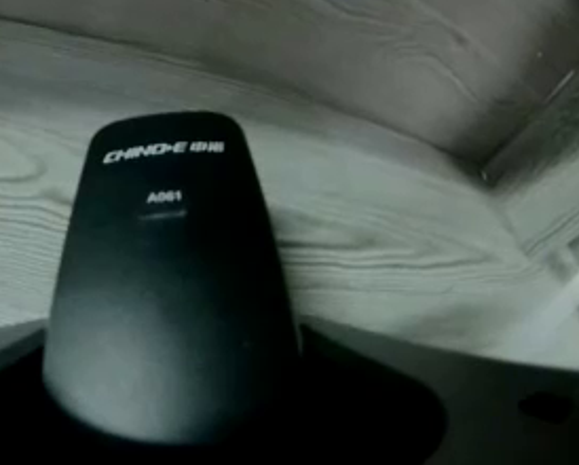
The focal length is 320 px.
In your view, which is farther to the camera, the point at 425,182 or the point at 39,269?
the point at 425,182

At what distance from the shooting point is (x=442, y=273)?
231 millimetres

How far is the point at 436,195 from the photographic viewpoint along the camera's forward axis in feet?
0.938

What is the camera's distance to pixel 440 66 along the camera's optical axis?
0.262 m

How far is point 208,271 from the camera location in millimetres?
87

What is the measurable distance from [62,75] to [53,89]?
1.5 centimetres

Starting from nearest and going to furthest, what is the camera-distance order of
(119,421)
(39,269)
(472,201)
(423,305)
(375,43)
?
(119,421)
(39,269)
(423,305)
(375,43)
(472,201)

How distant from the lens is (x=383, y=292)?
7.46 inches

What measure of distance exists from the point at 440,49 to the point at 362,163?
0.123 meters

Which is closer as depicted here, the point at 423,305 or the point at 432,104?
the point at 423,305

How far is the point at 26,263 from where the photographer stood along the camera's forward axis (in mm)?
92

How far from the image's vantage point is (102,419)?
0.224ft

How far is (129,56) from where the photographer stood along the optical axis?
0.572 ft

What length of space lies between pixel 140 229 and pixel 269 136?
0.137 m

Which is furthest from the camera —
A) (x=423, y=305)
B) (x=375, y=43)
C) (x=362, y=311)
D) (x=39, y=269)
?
(x=375, y=43)

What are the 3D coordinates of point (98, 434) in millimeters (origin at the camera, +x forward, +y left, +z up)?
(67, 43, -54)

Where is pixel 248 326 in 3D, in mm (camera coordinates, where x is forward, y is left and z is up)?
(87, 10, -25)

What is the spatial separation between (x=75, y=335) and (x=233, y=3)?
0.212 m

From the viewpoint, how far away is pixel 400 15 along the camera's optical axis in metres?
0.215

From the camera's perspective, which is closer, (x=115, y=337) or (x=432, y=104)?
(x=115, y=337)

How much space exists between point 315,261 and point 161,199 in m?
0.100

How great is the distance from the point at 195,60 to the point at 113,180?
0.163m

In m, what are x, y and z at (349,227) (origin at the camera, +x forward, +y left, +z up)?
(0.200, -0.036, 0.003)
